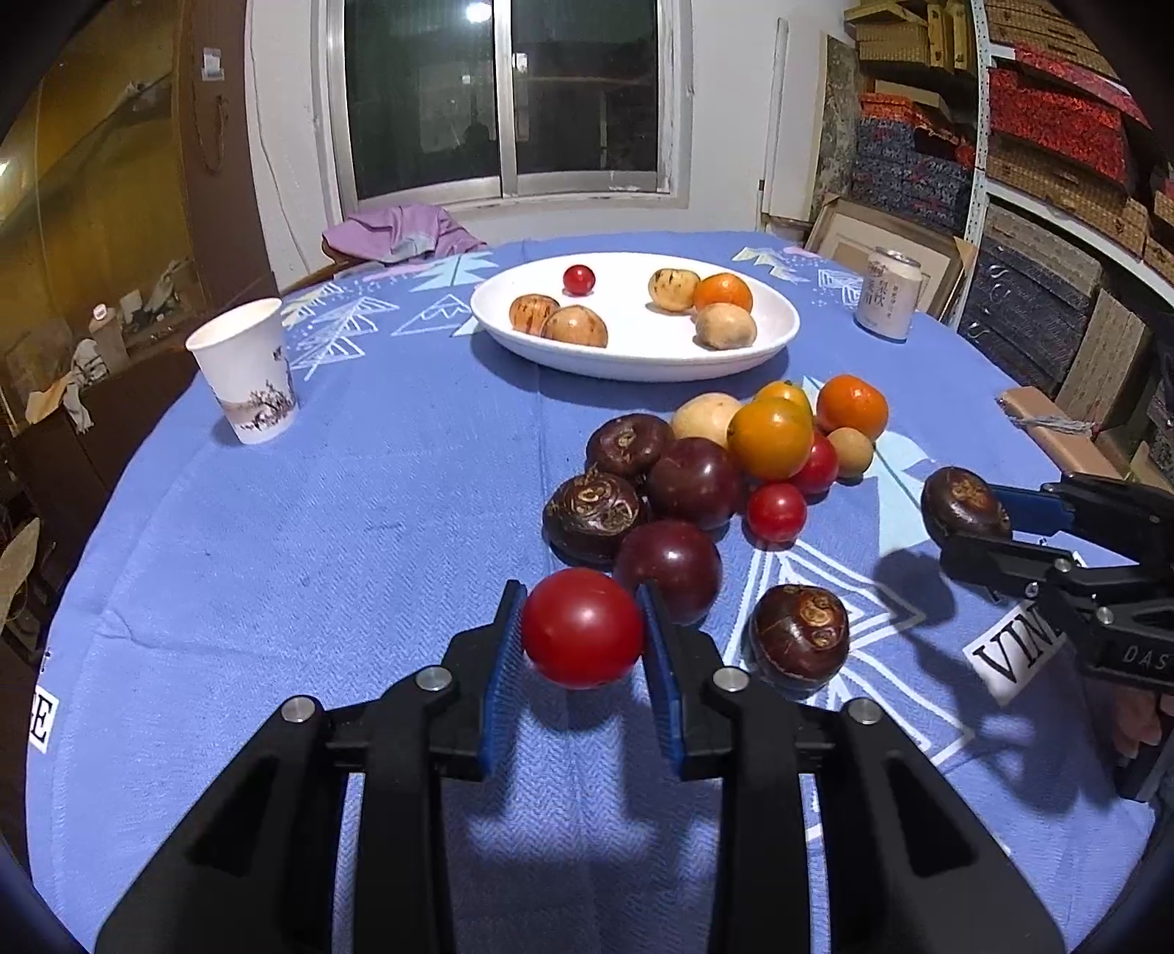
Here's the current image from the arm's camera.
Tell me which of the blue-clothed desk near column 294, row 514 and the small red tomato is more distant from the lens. blue-clothed desk
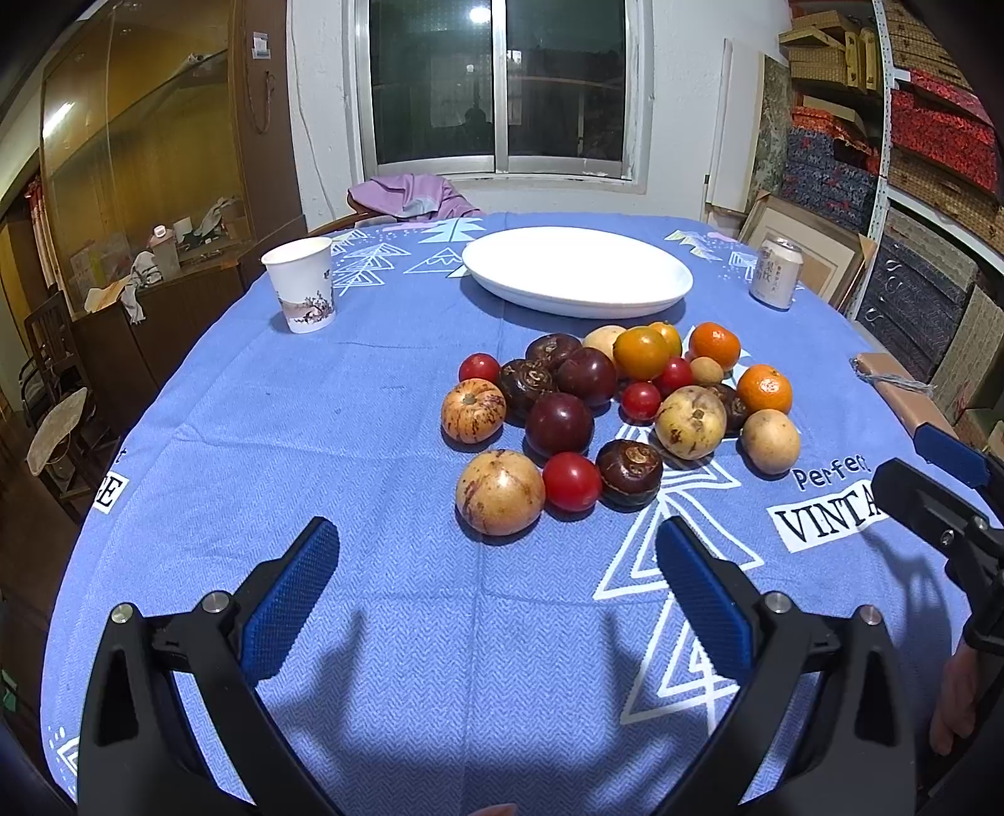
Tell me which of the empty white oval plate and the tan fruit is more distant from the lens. empty white oval plate
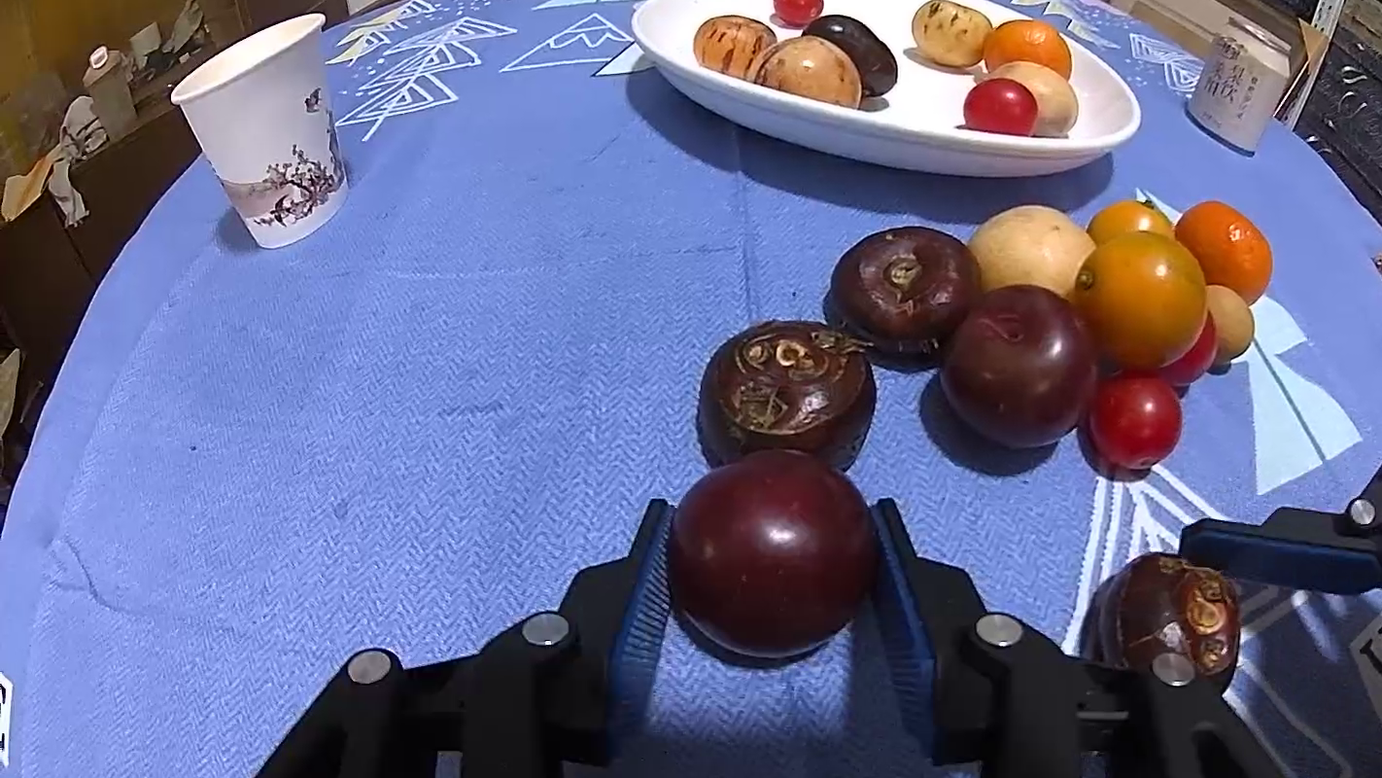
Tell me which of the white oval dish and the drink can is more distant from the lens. drink can
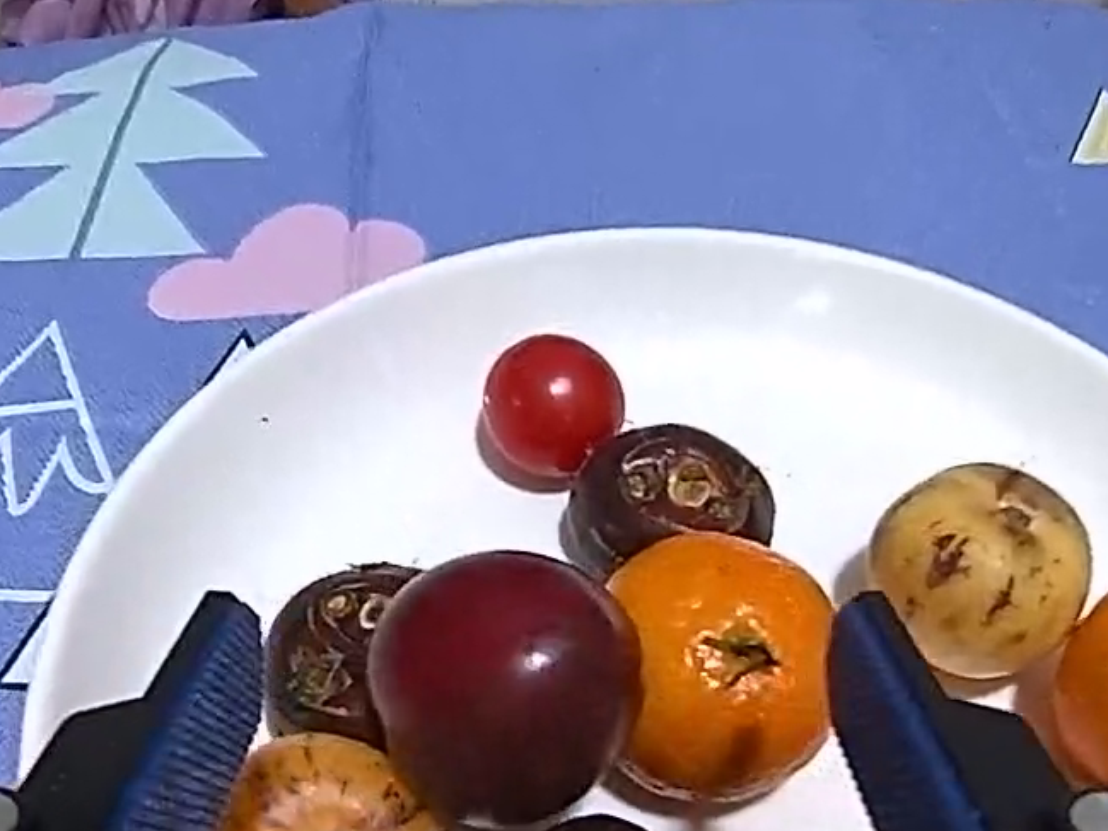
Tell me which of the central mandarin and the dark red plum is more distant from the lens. central mandarin
